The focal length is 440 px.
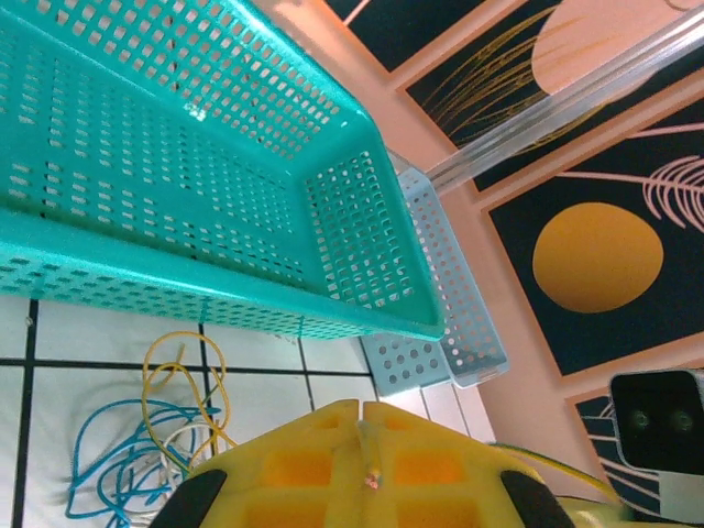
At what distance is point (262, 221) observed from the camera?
401 mm

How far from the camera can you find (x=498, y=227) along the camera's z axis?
2.547 feet

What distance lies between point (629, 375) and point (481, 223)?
62.6 centimetres

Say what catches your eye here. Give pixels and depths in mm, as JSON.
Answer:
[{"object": "teal basket", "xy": [220, 292], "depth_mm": 179}]

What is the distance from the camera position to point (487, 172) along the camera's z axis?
0.81 meters

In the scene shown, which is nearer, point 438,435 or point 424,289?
point 438,435

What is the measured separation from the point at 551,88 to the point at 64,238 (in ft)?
2.55

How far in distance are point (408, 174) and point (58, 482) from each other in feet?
1.68

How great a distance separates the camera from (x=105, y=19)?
0.995ft

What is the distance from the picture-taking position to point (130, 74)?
1.083 feet

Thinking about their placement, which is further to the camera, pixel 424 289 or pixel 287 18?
pixel 287 18

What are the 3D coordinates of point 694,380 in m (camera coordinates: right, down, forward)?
(0.141, 0.046, 0.176)

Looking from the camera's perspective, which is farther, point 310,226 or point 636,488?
point 636,488

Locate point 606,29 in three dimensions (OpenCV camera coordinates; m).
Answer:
(0.378, -0.349, 0.634)

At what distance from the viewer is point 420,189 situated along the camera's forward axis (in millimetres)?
636

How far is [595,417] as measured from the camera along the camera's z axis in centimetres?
62.8

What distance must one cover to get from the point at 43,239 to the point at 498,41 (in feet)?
2.11

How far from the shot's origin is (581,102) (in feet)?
2.36
